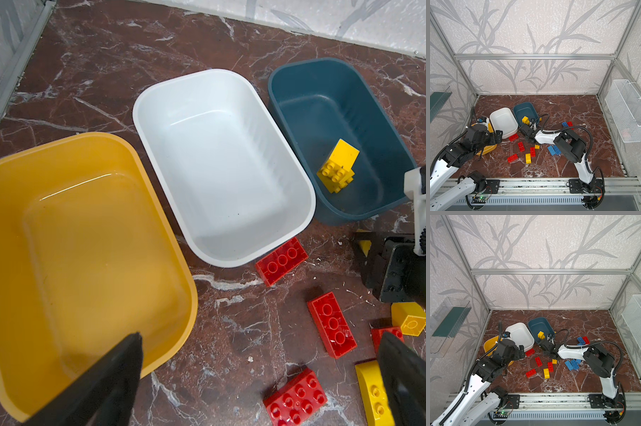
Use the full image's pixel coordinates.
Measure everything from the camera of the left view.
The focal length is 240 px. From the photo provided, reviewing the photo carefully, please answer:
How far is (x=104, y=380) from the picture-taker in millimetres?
80

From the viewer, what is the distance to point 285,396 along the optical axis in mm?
250

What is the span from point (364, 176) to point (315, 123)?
0.387 ft

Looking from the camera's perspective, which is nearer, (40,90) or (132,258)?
(132,258)

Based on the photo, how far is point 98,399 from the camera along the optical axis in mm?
78

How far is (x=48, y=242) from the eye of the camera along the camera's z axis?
32.6cm

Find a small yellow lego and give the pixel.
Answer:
[363,245]

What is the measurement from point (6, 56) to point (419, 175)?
2.155 ft

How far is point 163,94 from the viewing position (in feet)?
1.111

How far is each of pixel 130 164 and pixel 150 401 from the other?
0.828ft

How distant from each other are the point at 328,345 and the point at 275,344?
6.3 centimetres

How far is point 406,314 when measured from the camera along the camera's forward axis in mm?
263

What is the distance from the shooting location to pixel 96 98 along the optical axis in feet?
1.322

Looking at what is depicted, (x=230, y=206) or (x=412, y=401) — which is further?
(x=230, y=206)

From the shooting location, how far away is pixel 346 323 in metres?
0.266

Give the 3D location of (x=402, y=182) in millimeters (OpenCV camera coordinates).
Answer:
(280, -43, 307)

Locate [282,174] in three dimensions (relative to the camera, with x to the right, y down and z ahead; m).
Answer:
(0.098, -0.050, 0.321)
